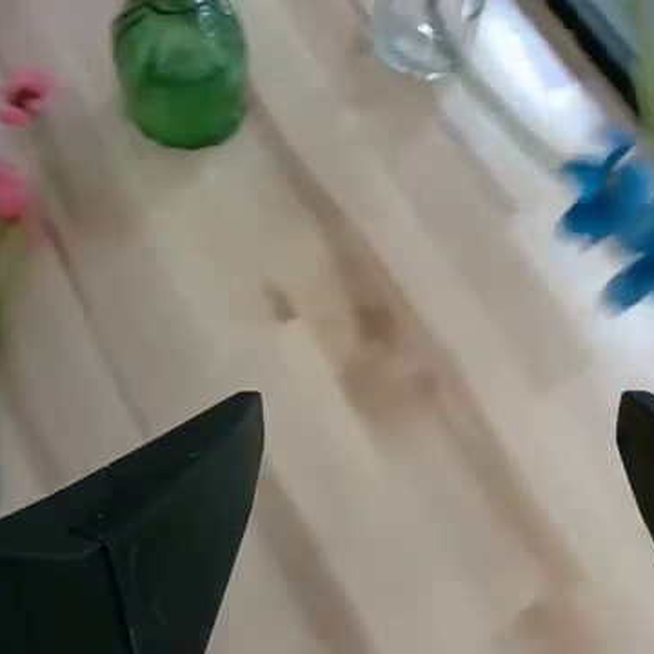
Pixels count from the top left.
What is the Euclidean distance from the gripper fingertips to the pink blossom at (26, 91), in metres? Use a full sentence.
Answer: The Euclidean distance from the gripper fingertips to the pink blossom at (26, 91) is 0.261 m.
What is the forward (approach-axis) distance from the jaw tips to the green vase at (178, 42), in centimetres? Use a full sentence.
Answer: Along where the gripper points, the separation between its tips and the green vase at (178, 42) is 20.1 cm.
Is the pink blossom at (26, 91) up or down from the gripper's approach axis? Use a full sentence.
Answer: To aim directly at the pink blossom at (26, 91), the end effector must shift, in its own frame, up.
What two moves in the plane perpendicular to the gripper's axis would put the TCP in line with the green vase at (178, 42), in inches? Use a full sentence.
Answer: Aligning the claw with the green vase at (178, 42) in the end effector's frame takes 4.4 in to the left and 3.2 in up.
